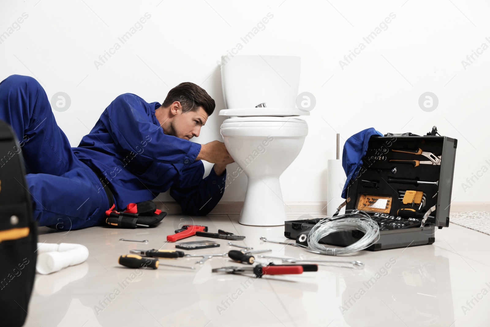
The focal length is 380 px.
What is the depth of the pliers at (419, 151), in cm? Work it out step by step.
Edge pixels: (389, 160), (441, 158)
Physical size across the view ≈ 21.6 cm
Size in pixels = √((441 − 389)² + (160 − 158)²) = 52 px
Depth = focal length × physical size ÷ size in pixels = 380 × 21.6 ÷ 52 = 157.8 cm
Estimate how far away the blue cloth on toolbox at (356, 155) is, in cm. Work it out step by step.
Edge pixels: (380, 132), (341, 197)
Physical size across the view ≈ 34.7 cm
Size in pixels = √((380 − 341)² + (197 − 132)²) = 76 px
Depth = focal length × physical size ÷ size in pixels = 380 × 34.7 ÷ 76 = 173.5 cm
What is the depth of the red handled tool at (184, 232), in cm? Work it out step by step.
Edge pixels: (166, 239), (207, 227)
Physical size across the view ≈ 16.9 cm
Size in pixels = √((207 − 166)² + (239 − 227)²) = 43 px
Depth = focal length × physical size ÷ size in pixels = 380 × 16.9 ÷ 43 = 149.3 cm
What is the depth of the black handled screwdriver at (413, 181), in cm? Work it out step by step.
Edge pixels: (387, 179), (438, 183)
Physical size across the view ≈ 21.7 cm
Size in pixels = √((438 − 387)² + (183 − 179)²) = 51 px
Depth = focal length × physical size ÷ size in pixels = 380 × 21.7 ÷ 51 = 161.7 cm
